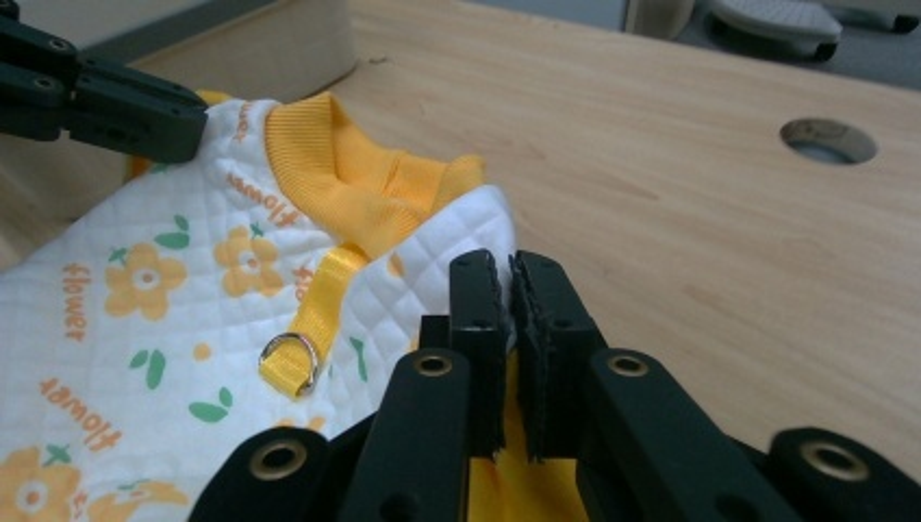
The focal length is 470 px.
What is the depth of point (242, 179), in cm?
17.9
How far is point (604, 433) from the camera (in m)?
0.064
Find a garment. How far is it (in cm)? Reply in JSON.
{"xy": [144, 307], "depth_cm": 17.9}
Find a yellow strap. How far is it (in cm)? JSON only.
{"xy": [289, 370], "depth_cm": 17.0}
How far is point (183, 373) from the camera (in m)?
0.173
